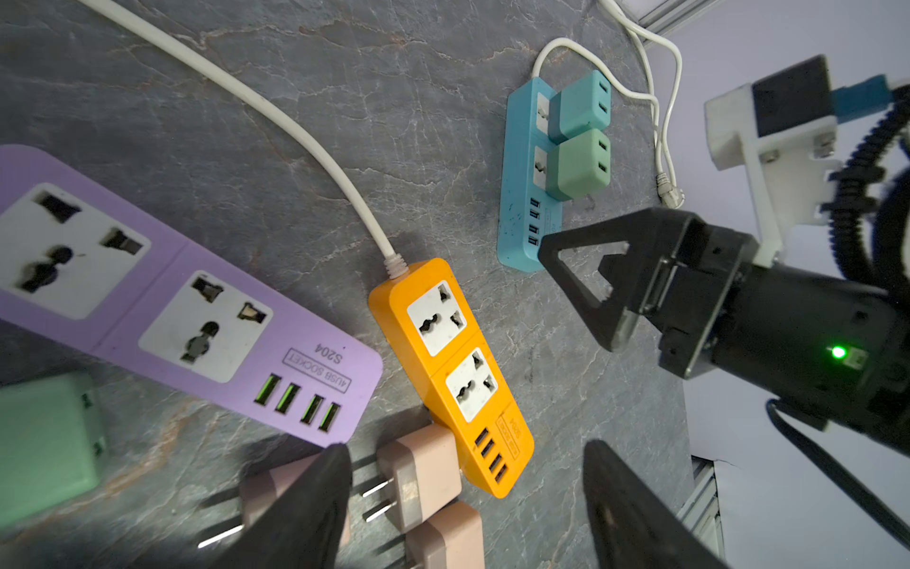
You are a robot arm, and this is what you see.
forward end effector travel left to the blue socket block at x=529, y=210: 19.8 centimetres
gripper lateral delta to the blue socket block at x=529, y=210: right by 6.0 centimetres
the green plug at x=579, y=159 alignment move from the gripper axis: right by 9.9 centimetres; up by 5.3 centimetres
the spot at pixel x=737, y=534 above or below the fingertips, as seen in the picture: below
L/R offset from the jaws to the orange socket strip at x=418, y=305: left by 2.3 centimetres
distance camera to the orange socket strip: 19.3 centimetres
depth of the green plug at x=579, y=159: 25.5 centimetres
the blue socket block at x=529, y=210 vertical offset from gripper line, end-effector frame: up by 1.7 centimetres
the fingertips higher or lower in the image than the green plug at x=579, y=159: lower
